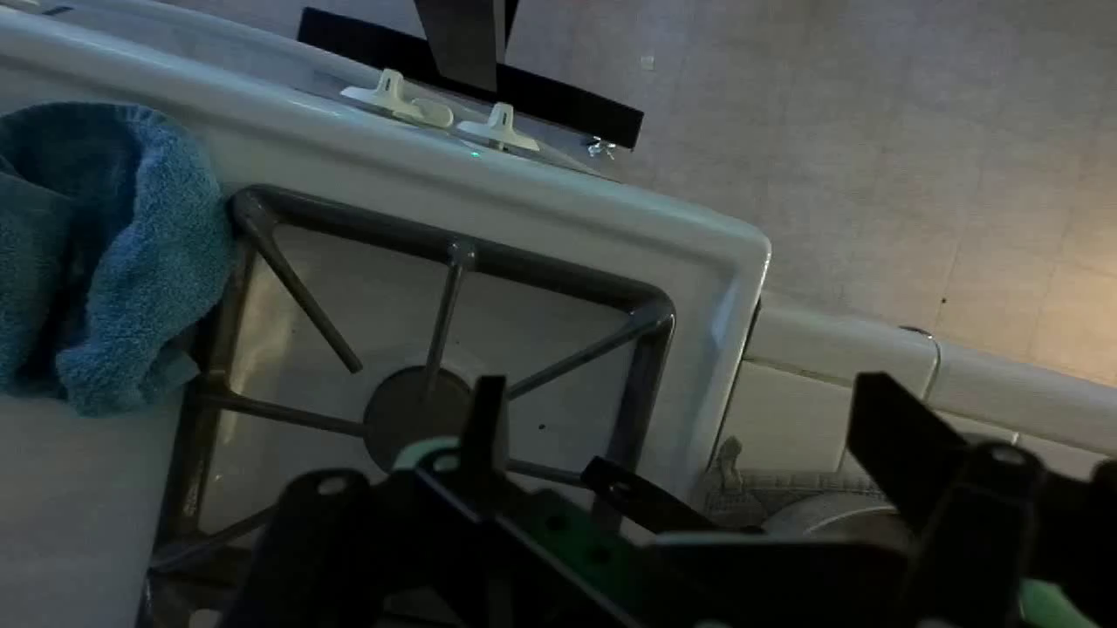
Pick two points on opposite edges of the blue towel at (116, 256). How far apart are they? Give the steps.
Real size ≈ 15.8 cm
Edges: (116, 105), (116, 411)
Size in the image = 411 − 105 = 306 px
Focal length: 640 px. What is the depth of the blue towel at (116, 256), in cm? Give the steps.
Distance from the camera = focal length × real size / size in the image = 640 × 15.8 / 306 = 33.0 cm
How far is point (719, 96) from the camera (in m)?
1.290
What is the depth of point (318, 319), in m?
0.341
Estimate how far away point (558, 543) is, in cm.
8.7
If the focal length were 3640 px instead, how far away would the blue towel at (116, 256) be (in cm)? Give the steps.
Distance from the camera = focal length × real size / size in the image = 3640 × 15.8 / 306 = 187.9 cm
